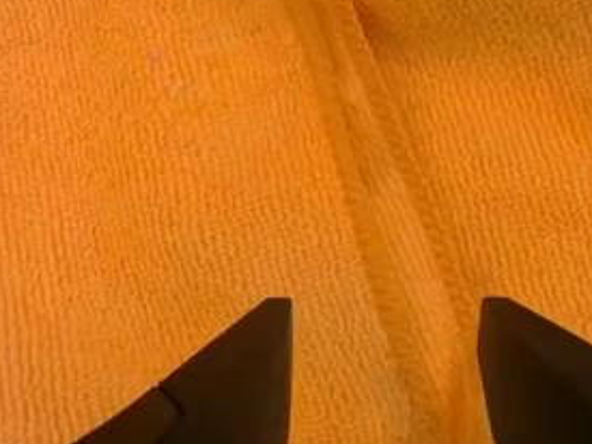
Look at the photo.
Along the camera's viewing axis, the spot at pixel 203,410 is 7.0 cm out.
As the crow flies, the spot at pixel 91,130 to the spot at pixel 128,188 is 1.7 cm.
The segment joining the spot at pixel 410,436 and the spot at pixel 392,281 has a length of 3.2 cm.
